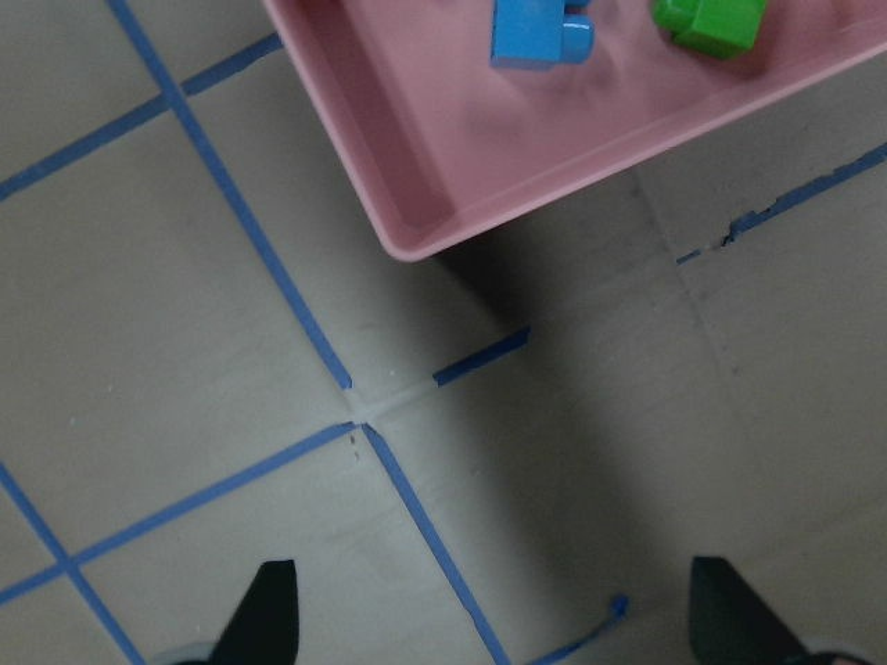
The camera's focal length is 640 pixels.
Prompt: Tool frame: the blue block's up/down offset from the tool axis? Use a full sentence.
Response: From the hand camera's perspective, the blue block is offset from the gripper centerline by 20.3 centimeters up.

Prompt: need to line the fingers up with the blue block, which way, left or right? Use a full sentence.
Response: In the photo, the blue block is found to the right of the gripper.

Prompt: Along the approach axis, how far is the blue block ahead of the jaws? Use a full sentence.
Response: Moving straight along its axis, the tool tip reaches the level of the blue block after 22.9 centimeters.

